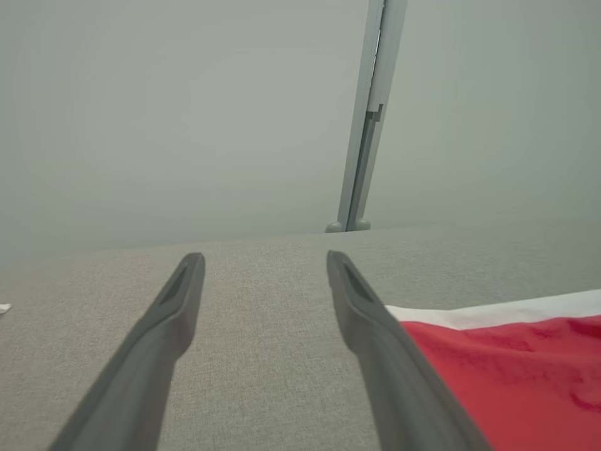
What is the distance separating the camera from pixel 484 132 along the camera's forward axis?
74.9cm

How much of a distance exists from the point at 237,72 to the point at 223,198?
0.238 meters

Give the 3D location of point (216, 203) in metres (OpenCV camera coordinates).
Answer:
(-0.176, -0.045, 0.637)

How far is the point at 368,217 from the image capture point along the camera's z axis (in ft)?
2.565

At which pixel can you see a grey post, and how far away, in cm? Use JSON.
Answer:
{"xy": [369, 113], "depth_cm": 66.7}

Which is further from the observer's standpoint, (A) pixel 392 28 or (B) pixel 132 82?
(A) pixel 392 28

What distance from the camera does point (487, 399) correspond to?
0.210 m

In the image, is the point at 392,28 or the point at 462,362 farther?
the point at 392,28

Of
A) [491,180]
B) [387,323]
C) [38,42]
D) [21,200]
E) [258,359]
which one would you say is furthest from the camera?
[491,180]

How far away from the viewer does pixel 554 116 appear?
0.780m

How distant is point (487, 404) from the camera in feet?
0.676

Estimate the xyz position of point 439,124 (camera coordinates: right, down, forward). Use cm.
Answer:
(30.3, -22.1, 71.0)

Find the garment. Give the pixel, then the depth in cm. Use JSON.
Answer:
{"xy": [546, 369], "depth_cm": 22.9}

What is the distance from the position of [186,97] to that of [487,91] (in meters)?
0.628

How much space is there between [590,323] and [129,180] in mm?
661

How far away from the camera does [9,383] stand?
182 mm

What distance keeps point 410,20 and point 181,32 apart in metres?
0.415

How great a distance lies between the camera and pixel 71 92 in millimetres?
472

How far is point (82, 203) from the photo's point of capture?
0.551 meters
